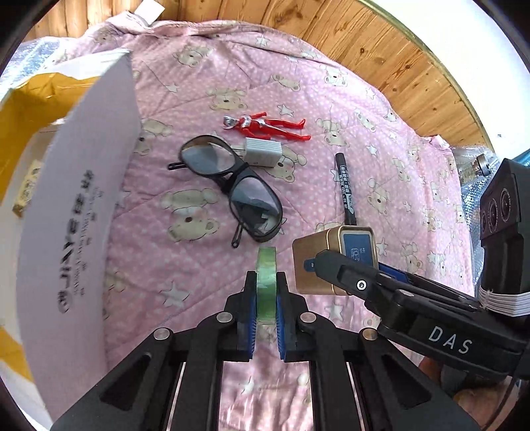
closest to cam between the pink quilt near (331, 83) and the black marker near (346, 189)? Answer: black marker
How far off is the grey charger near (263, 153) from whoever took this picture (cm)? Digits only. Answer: 21.7
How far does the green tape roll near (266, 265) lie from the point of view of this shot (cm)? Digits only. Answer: 10.8
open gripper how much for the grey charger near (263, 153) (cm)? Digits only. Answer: 4.3
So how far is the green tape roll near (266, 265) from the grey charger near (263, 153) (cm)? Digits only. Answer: 14.9
